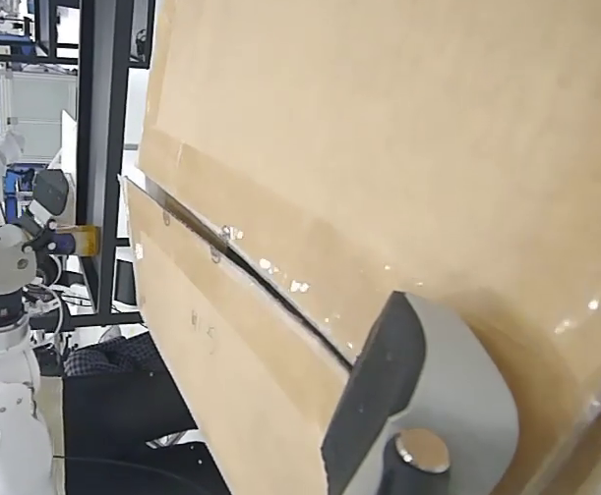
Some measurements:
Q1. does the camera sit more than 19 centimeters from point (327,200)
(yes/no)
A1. No

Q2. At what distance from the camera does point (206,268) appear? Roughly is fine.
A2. 22 centimeters

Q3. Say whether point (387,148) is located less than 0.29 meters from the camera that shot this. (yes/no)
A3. Yes

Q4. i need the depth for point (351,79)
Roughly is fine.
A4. 14 centimeters

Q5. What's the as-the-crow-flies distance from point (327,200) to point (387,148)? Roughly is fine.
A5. 3 centimeters

